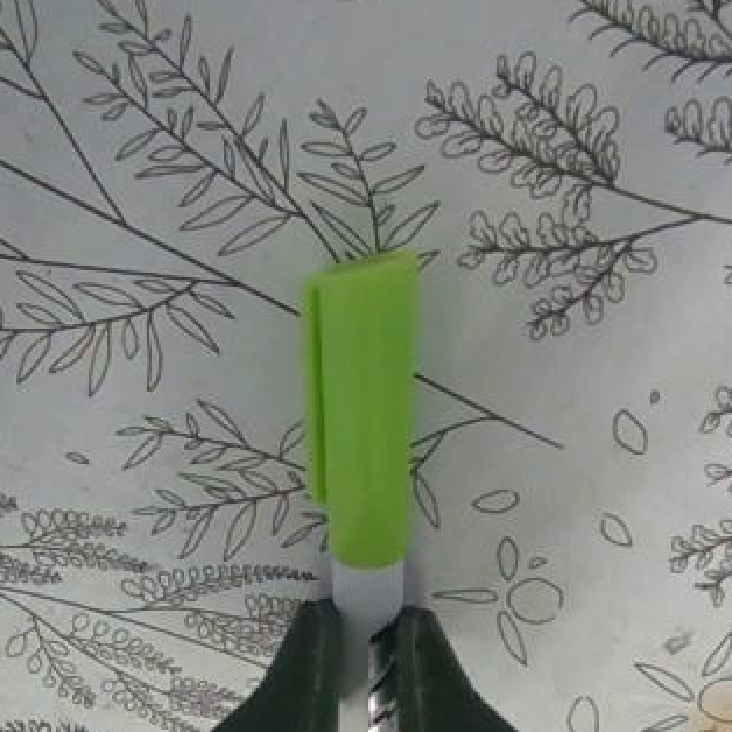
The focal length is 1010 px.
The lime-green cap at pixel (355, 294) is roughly 1.4 cm across.
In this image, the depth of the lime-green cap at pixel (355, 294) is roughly 12.0 cm.
